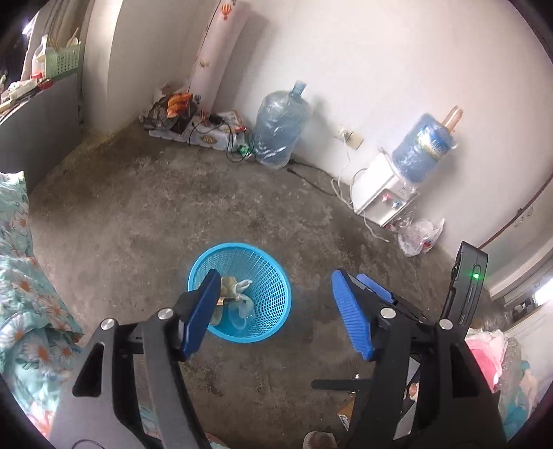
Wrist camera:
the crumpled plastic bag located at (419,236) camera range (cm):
128.5
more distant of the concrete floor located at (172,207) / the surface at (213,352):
concrete floor located at (172,207)
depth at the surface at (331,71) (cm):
94.5
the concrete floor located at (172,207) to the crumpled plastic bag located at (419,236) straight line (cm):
153.8
